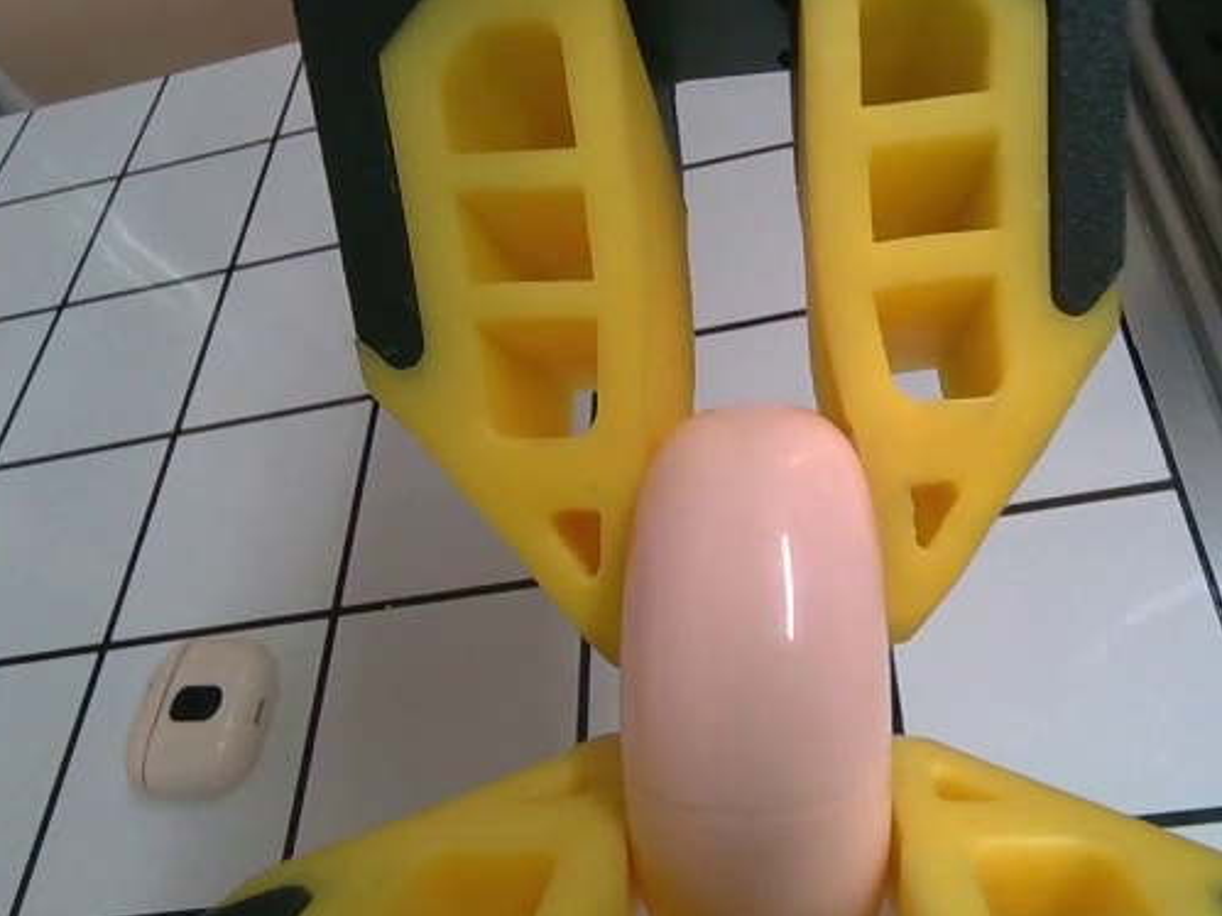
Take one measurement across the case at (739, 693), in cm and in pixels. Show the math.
Real size ≈ 1.9 cm
Endpoints: (623, 693), (887, 693)
Size in pixels = 887 − 623 = 264 px
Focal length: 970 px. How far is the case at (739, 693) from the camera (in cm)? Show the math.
Depth = focal length × real size ÷ size in pixels = 970 × 1.9 ÷ 264 = 7.0 cm
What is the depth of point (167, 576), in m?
0.386
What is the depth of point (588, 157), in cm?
8.0
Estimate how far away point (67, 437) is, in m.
0.444
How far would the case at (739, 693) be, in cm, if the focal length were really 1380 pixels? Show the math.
Depth = focal length × real size ÷ size in pixels = 1380 × 1.9 ÷ 264 = 9.9 cm
